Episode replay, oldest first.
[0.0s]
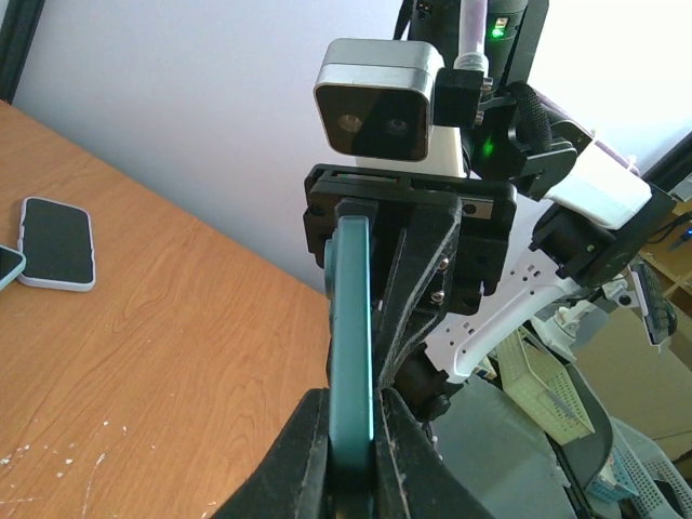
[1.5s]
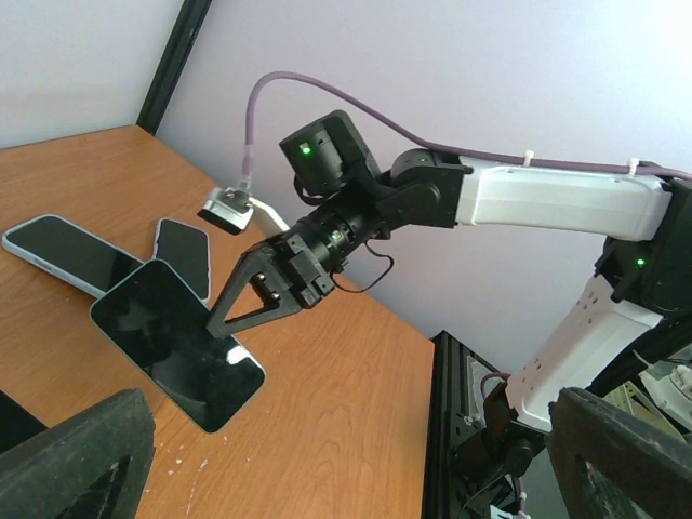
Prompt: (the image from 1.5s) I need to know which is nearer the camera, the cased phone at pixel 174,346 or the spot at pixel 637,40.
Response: the cased phone at pixel 174,346

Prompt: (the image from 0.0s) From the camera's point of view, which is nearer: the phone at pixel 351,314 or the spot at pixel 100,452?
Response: the phone at pixel 351,314

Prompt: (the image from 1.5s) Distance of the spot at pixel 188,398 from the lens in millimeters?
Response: 344 millimetres

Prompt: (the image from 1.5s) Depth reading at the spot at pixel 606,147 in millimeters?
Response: 670 millimetres

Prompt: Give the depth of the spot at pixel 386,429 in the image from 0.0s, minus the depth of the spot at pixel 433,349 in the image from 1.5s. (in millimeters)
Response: -735 millimetres

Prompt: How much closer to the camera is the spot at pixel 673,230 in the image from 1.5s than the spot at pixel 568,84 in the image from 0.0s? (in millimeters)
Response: 341 millimetres

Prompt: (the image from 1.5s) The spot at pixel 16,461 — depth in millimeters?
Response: 62 millimetres

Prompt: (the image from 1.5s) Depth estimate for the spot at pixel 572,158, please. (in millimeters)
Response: 689 millimetres

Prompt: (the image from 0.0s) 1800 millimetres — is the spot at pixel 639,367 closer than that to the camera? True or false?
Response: false

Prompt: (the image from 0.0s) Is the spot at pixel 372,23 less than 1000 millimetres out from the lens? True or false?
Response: true

